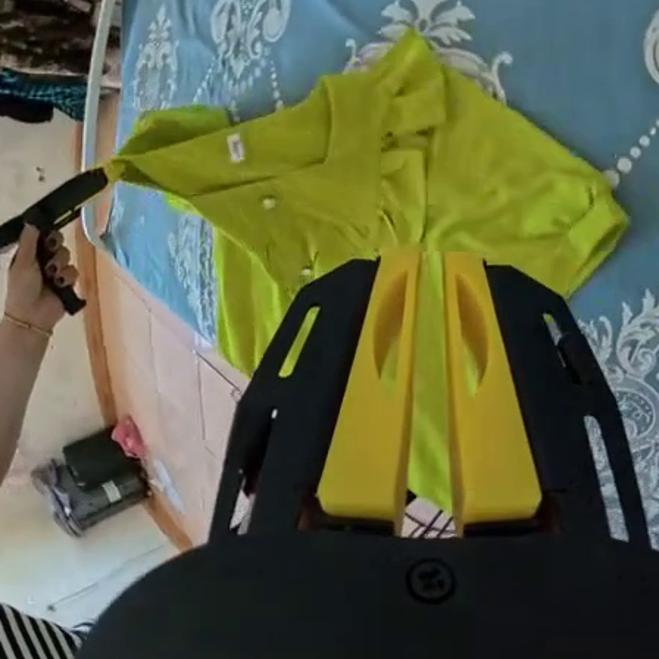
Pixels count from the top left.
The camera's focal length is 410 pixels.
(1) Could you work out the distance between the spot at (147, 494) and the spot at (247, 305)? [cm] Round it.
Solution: 370 centimeters.
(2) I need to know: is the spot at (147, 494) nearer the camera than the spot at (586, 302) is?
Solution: No.
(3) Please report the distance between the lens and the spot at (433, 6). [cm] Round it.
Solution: 34 centimeters.
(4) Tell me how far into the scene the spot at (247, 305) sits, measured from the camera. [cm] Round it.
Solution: 70 centimeters.
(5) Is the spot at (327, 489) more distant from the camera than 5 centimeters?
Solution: Yes.
